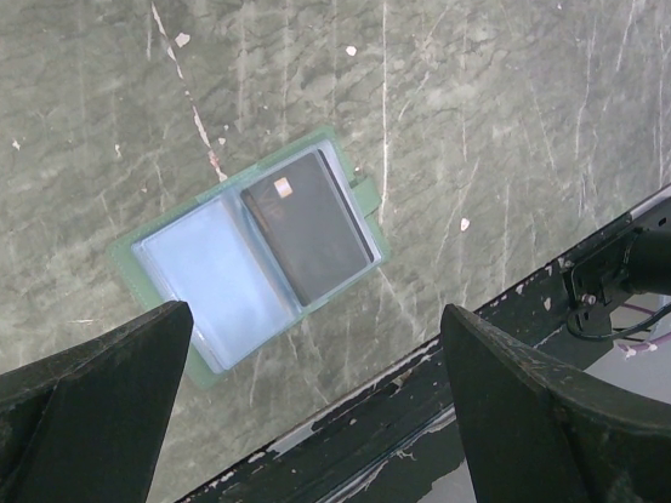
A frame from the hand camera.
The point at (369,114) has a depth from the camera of 33.5 centimetres.
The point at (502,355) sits 9.7 centimetres from the camera.
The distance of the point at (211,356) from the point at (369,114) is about 19.4 centimetres.
